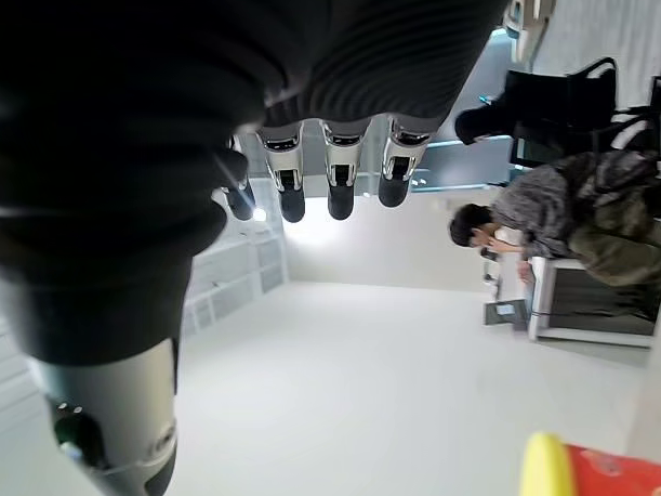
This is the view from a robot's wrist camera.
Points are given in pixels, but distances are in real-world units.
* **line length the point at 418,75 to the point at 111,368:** 7.9 cm
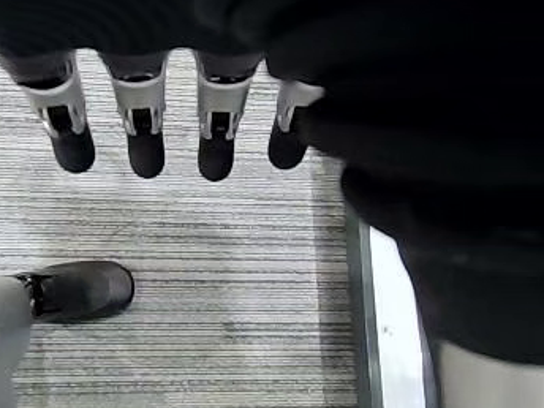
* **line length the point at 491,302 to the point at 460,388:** 2.2 cm
